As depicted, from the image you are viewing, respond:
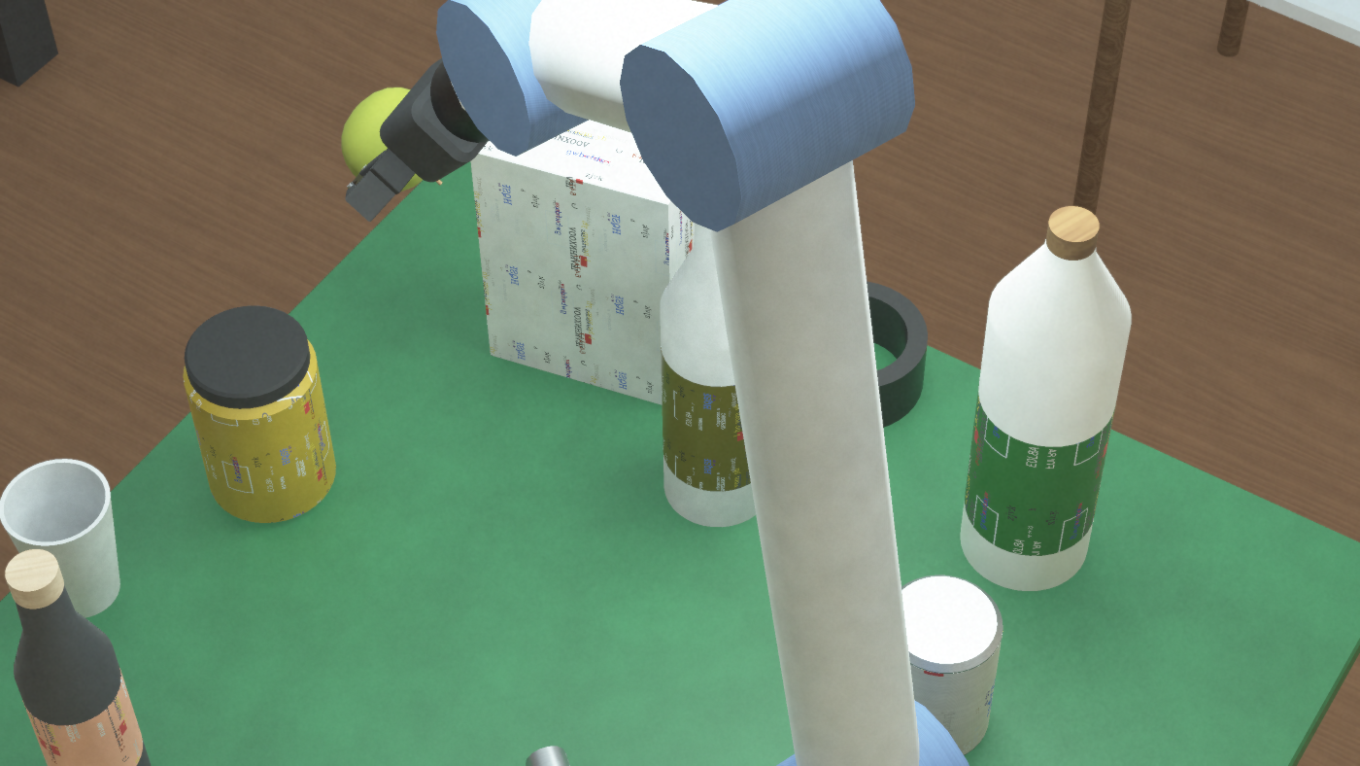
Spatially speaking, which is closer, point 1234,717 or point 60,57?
point 1234,717

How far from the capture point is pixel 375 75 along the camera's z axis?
3.14 m

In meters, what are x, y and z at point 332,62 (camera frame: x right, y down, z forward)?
(-0.443, -0.408, 3.152)

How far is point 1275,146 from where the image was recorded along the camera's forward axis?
303.6cm

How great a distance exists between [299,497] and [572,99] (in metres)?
0.54

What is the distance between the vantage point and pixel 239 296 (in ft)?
9.48

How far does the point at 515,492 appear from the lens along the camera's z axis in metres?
1.74

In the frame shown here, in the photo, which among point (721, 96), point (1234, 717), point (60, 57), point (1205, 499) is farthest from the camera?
point (60, 57)

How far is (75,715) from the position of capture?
1475mm

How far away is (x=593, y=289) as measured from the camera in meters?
1.72

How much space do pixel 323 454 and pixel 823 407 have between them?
23.77 inches

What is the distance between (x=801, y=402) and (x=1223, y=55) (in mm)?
2099

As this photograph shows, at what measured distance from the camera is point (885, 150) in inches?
119.61

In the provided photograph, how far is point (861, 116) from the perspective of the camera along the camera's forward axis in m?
1.10

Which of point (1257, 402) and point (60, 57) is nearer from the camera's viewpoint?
point (1257, 402)

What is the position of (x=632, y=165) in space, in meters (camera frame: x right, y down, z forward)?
(-0.032, -0.145, 1.653)

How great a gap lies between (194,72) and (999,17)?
1034 mm
